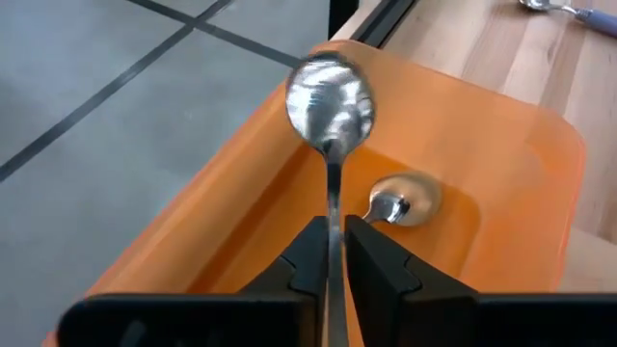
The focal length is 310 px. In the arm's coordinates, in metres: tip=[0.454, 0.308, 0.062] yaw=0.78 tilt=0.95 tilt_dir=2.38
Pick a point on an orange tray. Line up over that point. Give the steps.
Orange tray: pixel (497, 147)
Where the gripper would land: (336, 279)
Error right in the image ≈ 0.082 m
Error up in the image ≈ 0.053 m
Image right, in the arm's axes = (cos(yaw), sin(yaw)) = (cos(0.78), sin(0.78)) = (0.711, 0.703)
Image up, in the arm's axes = (-sin(yaw), cos(yaw)) = (-0.703, 0.711)
Move = error right × image right + error up × image up = 0.082 × (0.711, 0.703) + 0.053 × (-0.703, 0.711) = (0.021, 0.095) m
Target = tip + move = (0.454, 0.308) + (0.021, 0.095) = (0.475, 0.403) m
Length of the move = √(0.021² + 0.095²) = 0.097 m
Lined up before moving (within 0.02 m)? 0.097 ≥ 0.02, so no
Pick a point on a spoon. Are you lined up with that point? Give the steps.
Spoon: pixel (329, 100)
Where the gripper would land: (336, 279)
Error right in the image ≈ -0.004 m
Error up in the image ≈ 0.030 m
Image right, in the arm's axes = (cos(yaw), sin(yaw)) = (cos(0.78), sin(0.78)) = (0.711, 0.703)
Image up, in the arm's axes = (-sin(yaw), cos(yaw)) = (-0.703, 0.711)
Move = error right × image right + error up × image up = -0.004 × (0.711, 0.703) + 0.030 × (-0.703, 0.711) = (-0.024, 0.019) m
Target = tip + move = (0.454, 0.308) + (-0.024, 0.019) = (0.430, 0.327) m
Length of the move = √((-0.024)² + 0.019²) = 0.031 m
Lined up (within 0.02 m)? 0.031 ≥ 0.02, so no
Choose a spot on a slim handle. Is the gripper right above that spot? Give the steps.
Slim handle: pixel (596, 19)
Where the gripper would land: (336, 279)
Error right in the image ≈ 0.229 m
Error up in the image ≈ 0.210 m
Image right, in the arm's axes = (cos(yaw), sin(yaw)) = (cos(0.78), sin(0.78)) = (0.711, 0.703)
Image up, in the arm's axes = (-sin(yaw), cos(yaw)) = (-0.703, 0.711)
Move = error right × image right + error up × image up = 0.229 × (0.711, 0.703) + 0.210 × (-0.703, 0.711) = (0.015, 0.310) m
Target = tip + move = (0.454, 0.308) + (0.015, 0.310) = (0.469, 0.618) m
Length of the move = √(0.015² + 0.310²) = 0.310 m
Lined up (within 0.02 m)? 0.310 ≥ 0.02, so no
